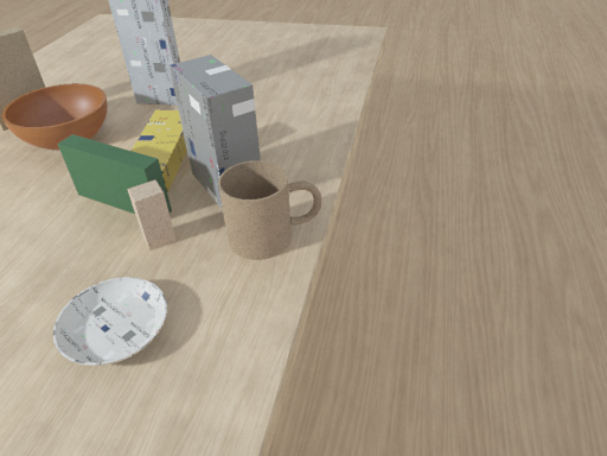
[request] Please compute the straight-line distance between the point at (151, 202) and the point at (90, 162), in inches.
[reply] 5 inches
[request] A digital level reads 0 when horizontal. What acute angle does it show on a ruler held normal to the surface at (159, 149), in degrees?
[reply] 90 deg
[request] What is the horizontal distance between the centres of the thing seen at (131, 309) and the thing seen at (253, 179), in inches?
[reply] 8 inches
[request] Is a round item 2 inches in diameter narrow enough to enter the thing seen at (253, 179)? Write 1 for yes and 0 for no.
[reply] 1
